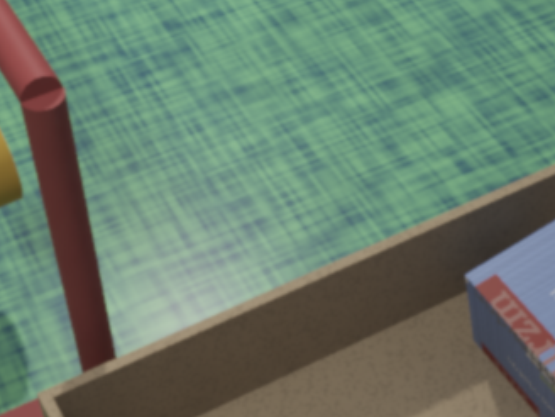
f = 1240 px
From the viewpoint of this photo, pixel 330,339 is 69.7 centimetres away.
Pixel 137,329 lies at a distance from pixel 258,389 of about 8.5 centimetres.
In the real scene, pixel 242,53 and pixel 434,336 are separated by 28.5 centimetres, point to point.
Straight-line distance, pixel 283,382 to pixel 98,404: 11.7 centimetres.
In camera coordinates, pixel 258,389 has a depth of 69.2 centimetres.
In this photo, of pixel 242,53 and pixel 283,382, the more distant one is pixel 242,53.
